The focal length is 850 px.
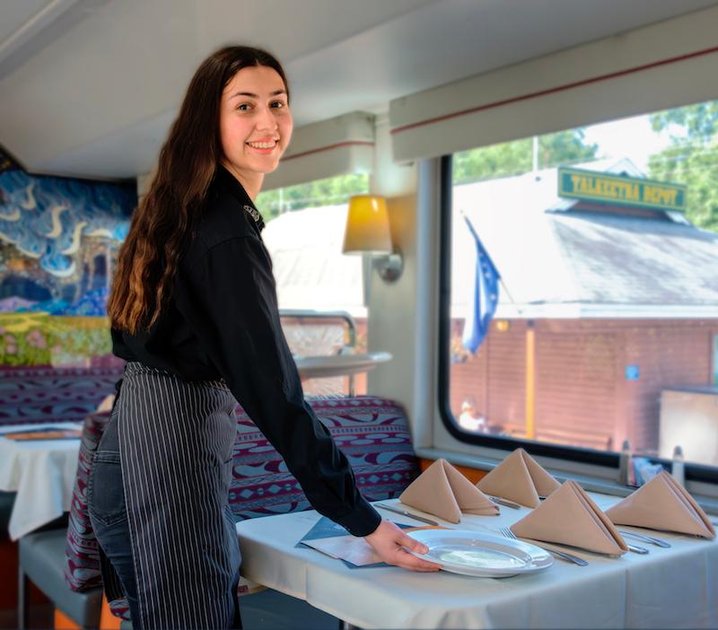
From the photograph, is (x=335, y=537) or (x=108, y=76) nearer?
(x=335, y=537)

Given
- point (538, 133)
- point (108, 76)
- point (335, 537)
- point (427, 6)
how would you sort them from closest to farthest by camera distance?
1. point (335, 537)
2. point (427, 6)
3. point (538, 133)
4. point (108, 76)

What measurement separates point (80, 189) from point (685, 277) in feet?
12.6

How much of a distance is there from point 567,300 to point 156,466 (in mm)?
2107

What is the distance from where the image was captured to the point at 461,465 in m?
3.26

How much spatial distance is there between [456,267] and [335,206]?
85 centimetres

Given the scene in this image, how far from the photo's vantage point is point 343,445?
3123 mm

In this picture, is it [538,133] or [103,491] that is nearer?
[103,491]

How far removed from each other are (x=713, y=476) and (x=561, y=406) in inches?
30.2

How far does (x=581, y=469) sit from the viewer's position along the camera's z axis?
2990 millimetres

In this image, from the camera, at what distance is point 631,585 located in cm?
166

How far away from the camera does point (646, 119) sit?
2879 millimetres

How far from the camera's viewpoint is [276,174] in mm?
4230

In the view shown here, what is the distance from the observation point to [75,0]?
3.33 m

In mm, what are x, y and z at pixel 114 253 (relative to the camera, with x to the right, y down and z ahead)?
(-1568, -394, 5473)

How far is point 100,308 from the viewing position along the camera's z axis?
5.38 metres

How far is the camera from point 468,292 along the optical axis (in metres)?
3.64

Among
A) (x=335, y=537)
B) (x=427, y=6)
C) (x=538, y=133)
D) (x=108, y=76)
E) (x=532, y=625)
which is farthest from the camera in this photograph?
(x=108, y=76)

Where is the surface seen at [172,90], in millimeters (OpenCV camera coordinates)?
(-780, -942, 3578)

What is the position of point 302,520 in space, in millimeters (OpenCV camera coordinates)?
(-133, 485, 2018)

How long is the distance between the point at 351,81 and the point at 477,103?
47 cm

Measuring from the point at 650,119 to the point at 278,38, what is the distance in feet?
4.20

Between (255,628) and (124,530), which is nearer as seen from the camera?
(124,530)
